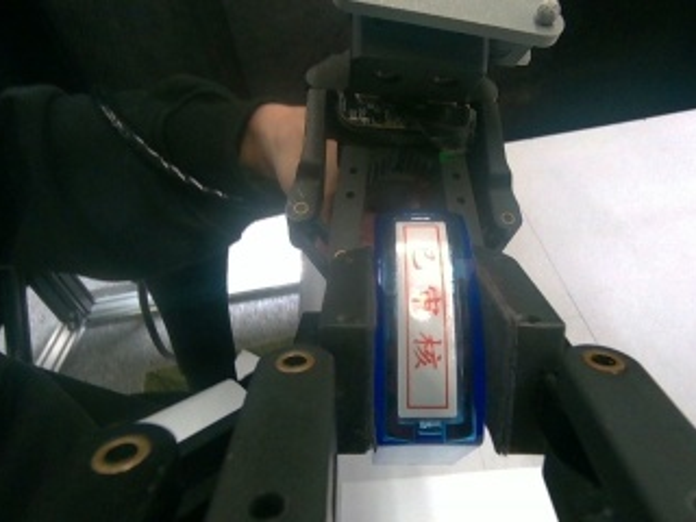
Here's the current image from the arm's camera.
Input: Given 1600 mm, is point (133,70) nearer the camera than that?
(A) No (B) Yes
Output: B
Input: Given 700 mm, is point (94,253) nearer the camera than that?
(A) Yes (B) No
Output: A
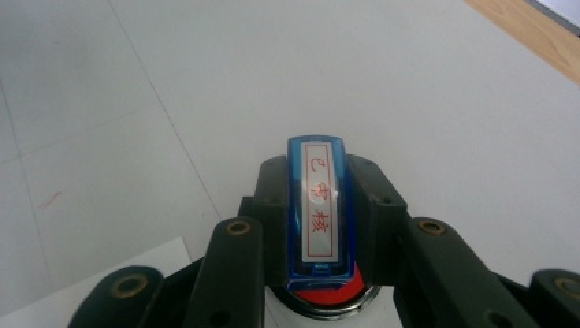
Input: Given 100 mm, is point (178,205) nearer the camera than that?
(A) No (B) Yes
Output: A
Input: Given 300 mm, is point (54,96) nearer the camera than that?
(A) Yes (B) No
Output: A
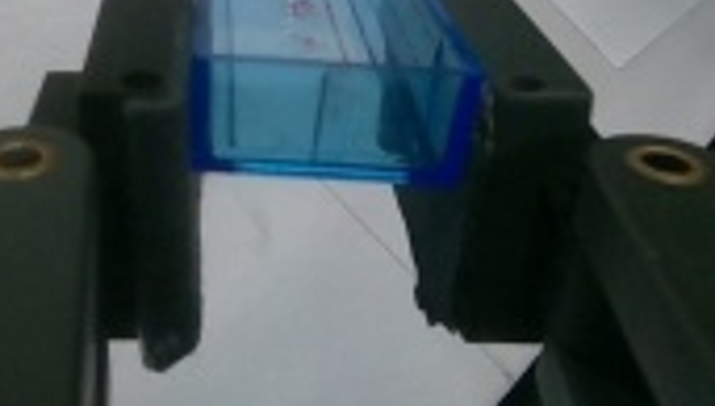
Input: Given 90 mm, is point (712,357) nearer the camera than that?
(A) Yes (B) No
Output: A
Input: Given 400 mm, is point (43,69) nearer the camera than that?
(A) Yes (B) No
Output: A
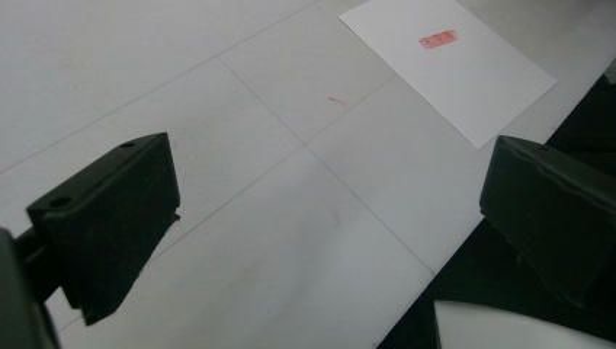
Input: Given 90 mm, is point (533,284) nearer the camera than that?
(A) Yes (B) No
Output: B
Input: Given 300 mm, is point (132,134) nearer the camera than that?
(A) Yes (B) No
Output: A
